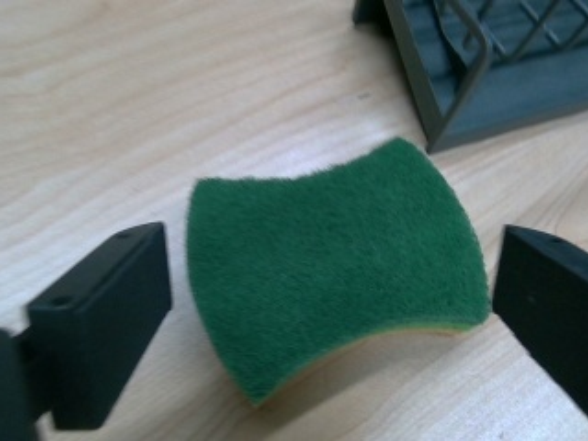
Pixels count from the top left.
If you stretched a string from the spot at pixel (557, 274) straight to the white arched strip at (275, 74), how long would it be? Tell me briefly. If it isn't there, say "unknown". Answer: unknown
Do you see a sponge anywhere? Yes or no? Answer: Yes
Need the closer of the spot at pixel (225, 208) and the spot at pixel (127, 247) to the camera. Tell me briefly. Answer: The spot at pixel (127, 247) is closer.
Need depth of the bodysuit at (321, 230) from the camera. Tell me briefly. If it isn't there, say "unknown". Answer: unknown
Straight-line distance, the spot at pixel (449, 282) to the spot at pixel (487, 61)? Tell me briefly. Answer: Best guess: 8.0 cm.
